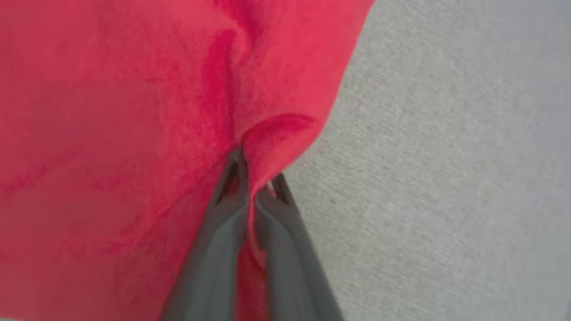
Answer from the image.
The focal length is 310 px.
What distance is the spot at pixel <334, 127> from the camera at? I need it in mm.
Roughly 173mm.
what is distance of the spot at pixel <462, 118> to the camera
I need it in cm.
Roughly 21.3cm.
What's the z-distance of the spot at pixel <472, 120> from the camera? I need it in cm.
Roughly 21.7cm.
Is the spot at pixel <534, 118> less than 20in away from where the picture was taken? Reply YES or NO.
YES.
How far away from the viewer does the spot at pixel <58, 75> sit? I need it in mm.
Roughly 124mm.
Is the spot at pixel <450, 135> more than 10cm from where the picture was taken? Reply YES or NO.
YES.
